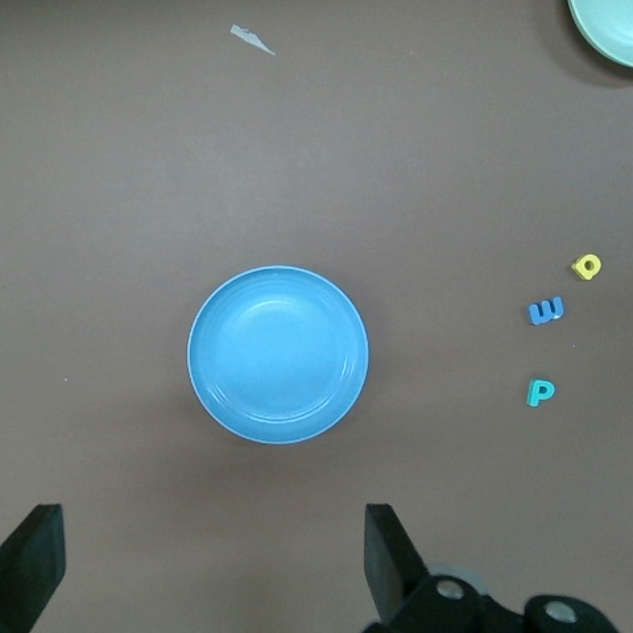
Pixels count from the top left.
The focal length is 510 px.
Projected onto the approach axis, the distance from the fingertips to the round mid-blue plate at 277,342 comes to 0.412 m.
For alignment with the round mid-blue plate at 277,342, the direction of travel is right.
